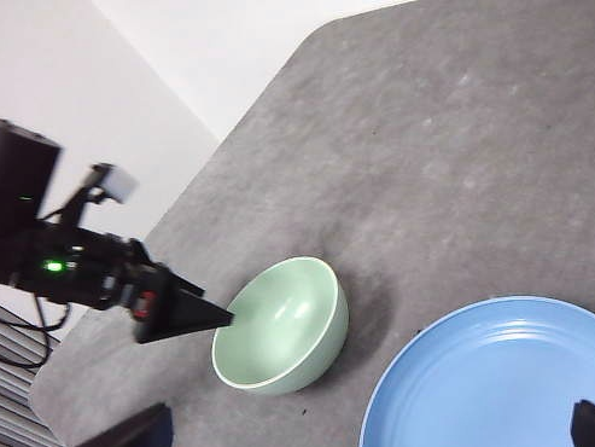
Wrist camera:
Q1. how far is the blue plate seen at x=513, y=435 in front of gripper along the direction its pointing
A1. 19.7 centimeters

Q2. How far in front of the tool tip does the green bowl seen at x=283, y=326 sit along the tool axis, ignoring sideways offset?
A2. 38.9 centimeters

Q3. Am I to the right of the blue plate, meaning I should slide left?
A3. nope

Q4. Say whether the green bowl is left of the gripper.
A4. yep

